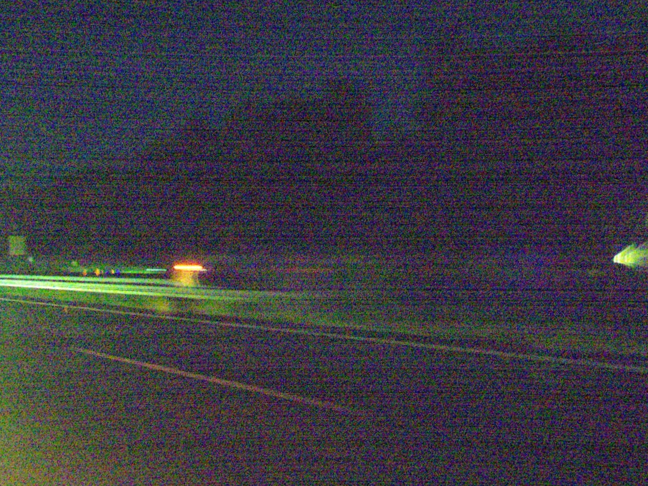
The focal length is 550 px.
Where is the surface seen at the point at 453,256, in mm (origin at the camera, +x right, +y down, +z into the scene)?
(8685, 866, 37001)

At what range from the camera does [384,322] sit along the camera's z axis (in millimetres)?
11810

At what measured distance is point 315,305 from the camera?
43.7ft

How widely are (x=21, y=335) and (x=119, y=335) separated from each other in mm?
2092

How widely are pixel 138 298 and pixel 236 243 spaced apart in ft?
115

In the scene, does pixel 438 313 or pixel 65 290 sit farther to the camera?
pixel 65 290

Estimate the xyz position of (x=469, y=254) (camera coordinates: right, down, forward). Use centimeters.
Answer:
(973, 74, 3661)

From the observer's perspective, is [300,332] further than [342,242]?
No

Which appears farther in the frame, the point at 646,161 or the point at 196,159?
the point at 196,159

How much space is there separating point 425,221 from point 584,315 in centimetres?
2937

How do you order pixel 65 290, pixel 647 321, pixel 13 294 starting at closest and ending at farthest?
pixel 647 321 < pixel 65 290 < pixel 13 294

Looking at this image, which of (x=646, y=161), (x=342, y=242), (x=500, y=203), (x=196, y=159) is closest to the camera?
(x=646, y=161)

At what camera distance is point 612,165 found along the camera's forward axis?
30.7 metres

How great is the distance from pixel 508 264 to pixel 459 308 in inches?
926

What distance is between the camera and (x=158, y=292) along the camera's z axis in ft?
59.0

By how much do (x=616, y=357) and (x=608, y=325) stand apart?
0.75 metres

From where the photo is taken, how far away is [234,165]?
56227mm

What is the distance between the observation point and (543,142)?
33.7m

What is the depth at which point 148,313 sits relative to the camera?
17201 mm

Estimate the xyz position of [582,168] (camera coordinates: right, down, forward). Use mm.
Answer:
(15608, -4366, 32920)

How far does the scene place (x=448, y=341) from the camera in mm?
9988

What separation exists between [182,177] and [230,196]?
6.11m

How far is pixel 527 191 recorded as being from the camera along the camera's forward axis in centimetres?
3319
